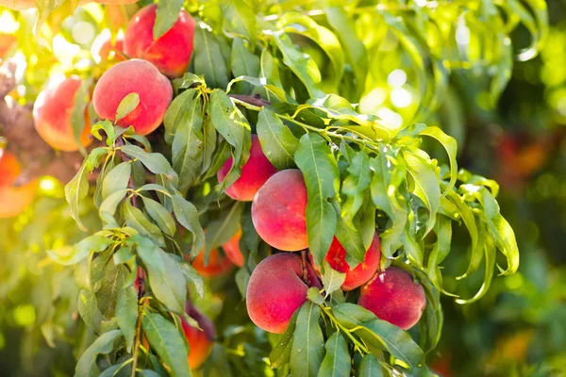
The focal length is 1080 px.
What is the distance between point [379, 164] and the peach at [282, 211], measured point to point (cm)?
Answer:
10.4cm
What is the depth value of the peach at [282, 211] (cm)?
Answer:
97.1cm
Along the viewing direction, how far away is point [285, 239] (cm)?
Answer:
98.2cm
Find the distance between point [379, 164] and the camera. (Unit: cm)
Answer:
92.3cm
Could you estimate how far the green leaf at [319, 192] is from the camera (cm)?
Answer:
93.1cm
